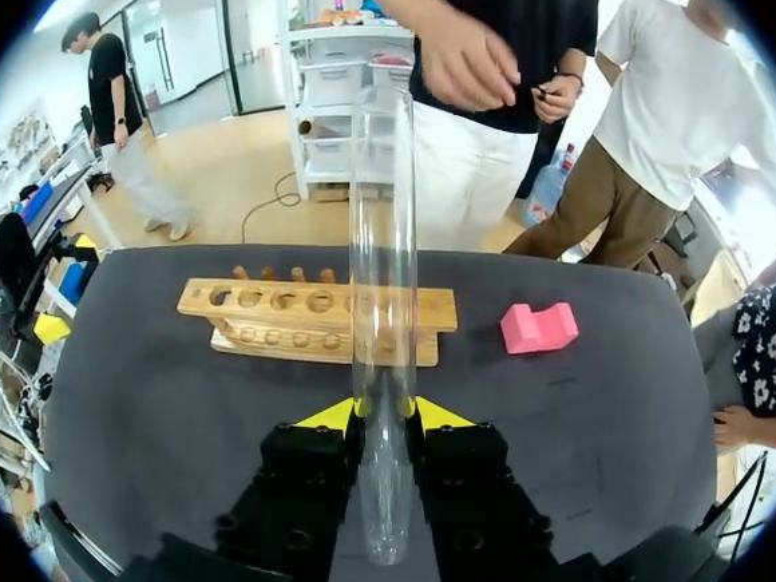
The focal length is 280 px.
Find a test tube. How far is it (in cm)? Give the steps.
Position in the image: (381, 261)
Edges: (352, 327), (415, 325)
Apparent span = √((415 − 352)² + (327 − 325)²) = 63 px
Physical span ≈ 2.1 cm
Distance = focal length × physical span / apparent span = 280 × 2.1 / 63 = 9.3 cm
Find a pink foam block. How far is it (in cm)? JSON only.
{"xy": [531, 331], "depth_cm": 26.6}
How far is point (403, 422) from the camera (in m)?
0.093
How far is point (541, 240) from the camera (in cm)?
84.8
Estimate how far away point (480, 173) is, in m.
0.619
